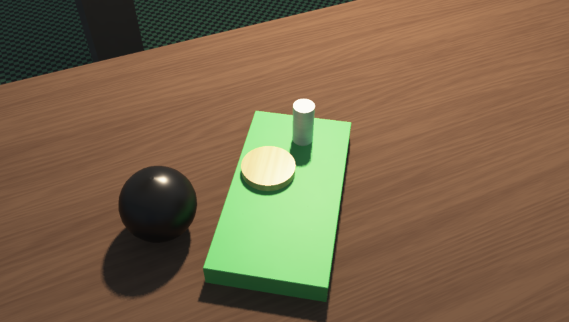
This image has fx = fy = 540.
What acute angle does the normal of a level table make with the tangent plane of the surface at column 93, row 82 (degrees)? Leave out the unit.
90

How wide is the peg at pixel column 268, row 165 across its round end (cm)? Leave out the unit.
5.1

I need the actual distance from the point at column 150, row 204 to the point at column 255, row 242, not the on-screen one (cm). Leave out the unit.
9.3

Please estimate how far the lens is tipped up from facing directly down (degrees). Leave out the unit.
44

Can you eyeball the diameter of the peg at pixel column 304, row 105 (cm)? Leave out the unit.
2.1

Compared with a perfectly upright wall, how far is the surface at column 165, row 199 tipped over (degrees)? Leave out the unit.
52

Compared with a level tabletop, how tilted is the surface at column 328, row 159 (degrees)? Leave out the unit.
0

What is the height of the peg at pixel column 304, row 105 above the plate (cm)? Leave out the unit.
4.3

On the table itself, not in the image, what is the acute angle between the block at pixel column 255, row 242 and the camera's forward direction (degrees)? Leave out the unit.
10

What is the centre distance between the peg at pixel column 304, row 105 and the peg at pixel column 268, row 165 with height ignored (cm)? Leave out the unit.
5.6

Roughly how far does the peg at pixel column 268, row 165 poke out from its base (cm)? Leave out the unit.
0.8

